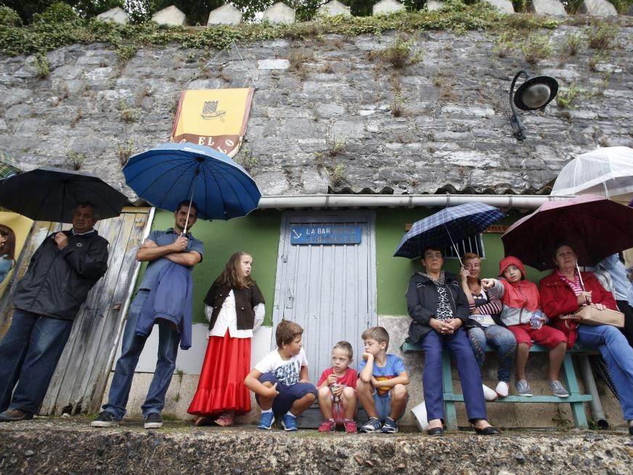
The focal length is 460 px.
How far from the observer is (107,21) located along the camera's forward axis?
26.1ft

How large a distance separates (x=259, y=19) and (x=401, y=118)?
3324mm

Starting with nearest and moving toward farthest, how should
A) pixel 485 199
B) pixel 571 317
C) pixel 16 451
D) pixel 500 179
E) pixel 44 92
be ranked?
pixel 16 451, pixel 571 317, pixel 485 199, pixel 500 179, pixel 44 92

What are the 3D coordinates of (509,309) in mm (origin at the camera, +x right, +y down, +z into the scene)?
(1817, 681, 4315)

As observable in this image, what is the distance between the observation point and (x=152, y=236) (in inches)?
178

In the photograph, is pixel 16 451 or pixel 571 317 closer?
pixel 16 451

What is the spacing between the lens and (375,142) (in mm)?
6290

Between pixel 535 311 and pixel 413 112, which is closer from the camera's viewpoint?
pixel 535 311

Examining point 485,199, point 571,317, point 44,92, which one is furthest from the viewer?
point 44,92

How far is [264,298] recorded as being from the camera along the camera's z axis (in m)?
5.04

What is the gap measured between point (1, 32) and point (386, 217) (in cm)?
729

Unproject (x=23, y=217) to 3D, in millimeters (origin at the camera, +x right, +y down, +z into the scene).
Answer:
(-3519, -243, 5650)

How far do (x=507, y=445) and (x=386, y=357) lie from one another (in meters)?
1.60

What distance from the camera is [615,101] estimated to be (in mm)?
6699

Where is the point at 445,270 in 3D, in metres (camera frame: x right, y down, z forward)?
(1.41, 0.35, 5.00)

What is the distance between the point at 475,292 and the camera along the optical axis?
453 centimetres

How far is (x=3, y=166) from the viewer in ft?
16.6

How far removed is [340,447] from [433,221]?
2.34 m

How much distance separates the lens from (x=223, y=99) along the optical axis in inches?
271

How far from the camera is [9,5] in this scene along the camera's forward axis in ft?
29.4

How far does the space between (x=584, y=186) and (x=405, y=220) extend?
1.84 meters

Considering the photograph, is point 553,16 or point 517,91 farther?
point 553,16

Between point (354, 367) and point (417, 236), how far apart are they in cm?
148
